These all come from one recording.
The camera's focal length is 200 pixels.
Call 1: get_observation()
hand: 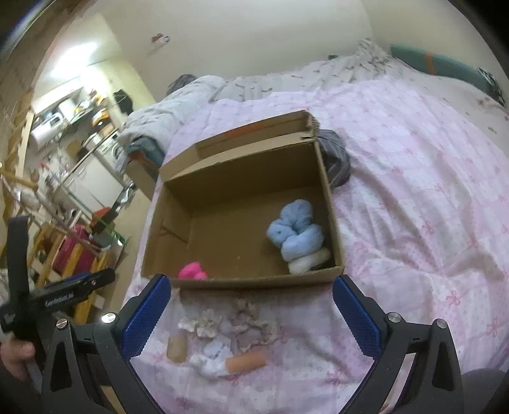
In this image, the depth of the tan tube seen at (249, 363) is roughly 8.0 inches.
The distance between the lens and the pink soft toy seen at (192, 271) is 12.3 inches.
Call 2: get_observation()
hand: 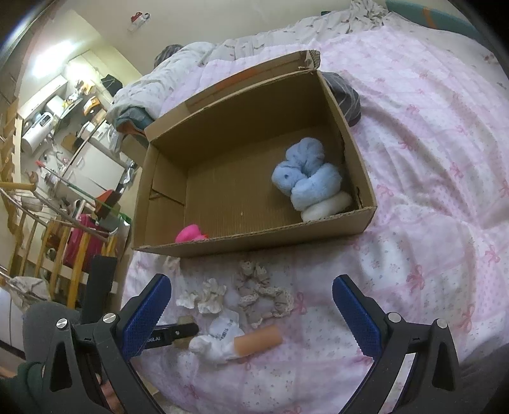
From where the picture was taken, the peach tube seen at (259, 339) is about 7.1 inches away.
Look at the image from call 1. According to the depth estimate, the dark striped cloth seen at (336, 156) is 12.3 inches from the camera.
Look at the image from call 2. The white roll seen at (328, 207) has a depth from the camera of 7.8 inches.
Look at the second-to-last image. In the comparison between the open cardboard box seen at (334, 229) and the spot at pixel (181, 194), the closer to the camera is the open cardboard box seen at (334, 229).
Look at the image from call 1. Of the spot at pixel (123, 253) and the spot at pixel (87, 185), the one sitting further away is the spot at pixel (87, 185).
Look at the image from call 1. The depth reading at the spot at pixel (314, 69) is 38.0 inches.
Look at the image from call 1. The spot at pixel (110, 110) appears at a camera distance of 84.3 inches.
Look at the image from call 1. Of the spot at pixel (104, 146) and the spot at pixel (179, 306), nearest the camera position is the spot at pixel (179, 306).
